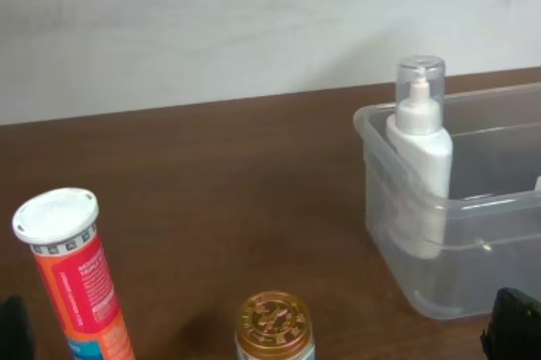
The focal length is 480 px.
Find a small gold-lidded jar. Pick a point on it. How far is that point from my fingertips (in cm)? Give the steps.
Where the fingertips would meet: pixel (258, 317), depth ~ 9.5 cm
Small gold-lidded jar: pixel (273, 318), depth ~ 24.6 cm
Forward = object depth - fingertip depth = 24.6 - 9.5 = 15.1 cm
Right of the fingertips ~ 0.6 cm
Down from the fingertips ~ 5.4 cm
Straight-line distance = sqrt(forward**2 + right**2 + down**2) = sqrt(15.1**2 + 0.6**2 + 5.4**2) = 16.0 cm
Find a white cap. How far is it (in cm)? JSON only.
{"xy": [56, 214], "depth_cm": 19.7}
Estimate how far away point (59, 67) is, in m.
0.584
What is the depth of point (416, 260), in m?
0.289
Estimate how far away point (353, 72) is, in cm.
63.6
